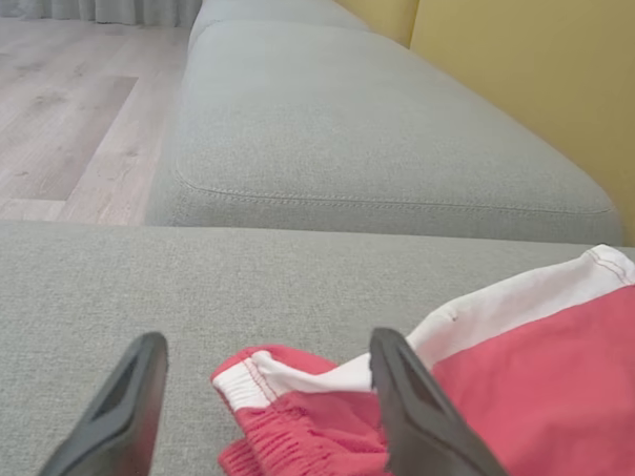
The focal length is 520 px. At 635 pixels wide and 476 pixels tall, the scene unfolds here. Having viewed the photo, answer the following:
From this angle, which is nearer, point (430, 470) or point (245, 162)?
point (430, 470)

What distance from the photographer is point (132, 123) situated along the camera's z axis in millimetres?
1720

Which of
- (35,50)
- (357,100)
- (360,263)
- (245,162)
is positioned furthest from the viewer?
(35,50)

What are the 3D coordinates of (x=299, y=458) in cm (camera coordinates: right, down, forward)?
(-0.5, 6.7, 14.9)

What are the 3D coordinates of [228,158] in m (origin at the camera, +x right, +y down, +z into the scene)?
(-0.100, -0.088, 0.579)

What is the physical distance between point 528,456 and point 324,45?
1090 mm

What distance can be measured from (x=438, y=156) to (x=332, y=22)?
1.20m

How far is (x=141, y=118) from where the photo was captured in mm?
1771

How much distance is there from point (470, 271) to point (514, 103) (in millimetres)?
702

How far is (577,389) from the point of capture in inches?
8.77

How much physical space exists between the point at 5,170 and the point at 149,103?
0.76 metres

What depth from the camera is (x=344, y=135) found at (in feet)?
2.12

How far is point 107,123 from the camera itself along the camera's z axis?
168.7cm

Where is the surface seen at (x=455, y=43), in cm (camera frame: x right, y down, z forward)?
(30.5, -43.2, 124.3)

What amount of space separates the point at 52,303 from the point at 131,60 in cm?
250.9

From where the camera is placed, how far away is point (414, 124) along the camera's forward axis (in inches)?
27.53

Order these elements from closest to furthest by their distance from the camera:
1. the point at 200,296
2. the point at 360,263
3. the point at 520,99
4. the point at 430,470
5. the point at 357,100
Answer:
the point at 430,470, the point at 200,296, the point at 360,263, the point at 357,100, the point at 520,99

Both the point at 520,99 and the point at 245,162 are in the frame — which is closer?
the point at 245,162

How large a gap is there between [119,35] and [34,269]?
312.5 cm

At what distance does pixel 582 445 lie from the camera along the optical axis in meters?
0.19

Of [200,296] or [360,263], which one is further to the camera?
[360,263]

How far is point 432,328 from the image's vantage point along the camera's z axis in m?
0.23

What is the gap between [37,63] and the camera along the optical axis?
2.26 metres
